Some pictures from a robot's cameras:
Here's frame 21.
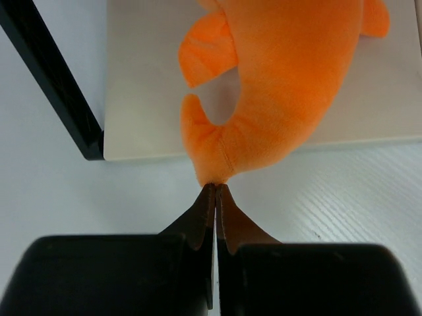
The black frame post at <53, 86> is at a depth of 16.3 cm.
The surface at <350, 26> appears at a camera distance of 13.4 cm.
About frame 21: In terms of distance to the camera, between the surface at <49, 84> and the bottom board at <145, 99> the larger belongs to the bottom board at <145, 99>.
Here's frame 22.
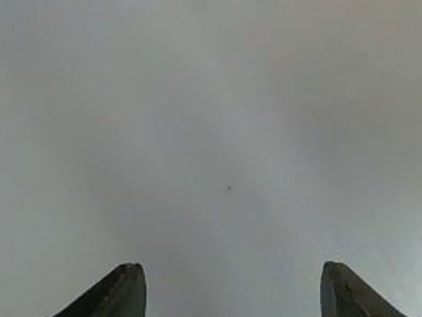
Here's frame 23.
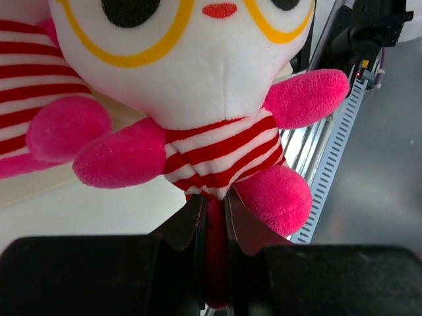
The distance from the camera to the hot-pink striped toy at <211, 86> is 10.5 cm.
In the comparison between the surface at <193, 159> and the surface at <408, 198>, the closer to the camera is the surface at <193, 159>.
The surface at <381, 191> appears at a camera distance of 51.4 cm.
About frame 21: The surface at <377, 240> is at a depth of 17.6 cm.
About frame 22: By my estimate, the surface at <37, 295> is 28.0 cm from the camera.
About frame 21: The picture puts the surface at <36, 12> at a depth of 14.2 cm.
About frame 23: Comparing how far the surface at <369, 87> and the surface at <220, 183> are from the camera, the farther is the surface at <369, 87>.
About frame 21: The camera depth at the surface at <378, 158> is 18.0 cm.
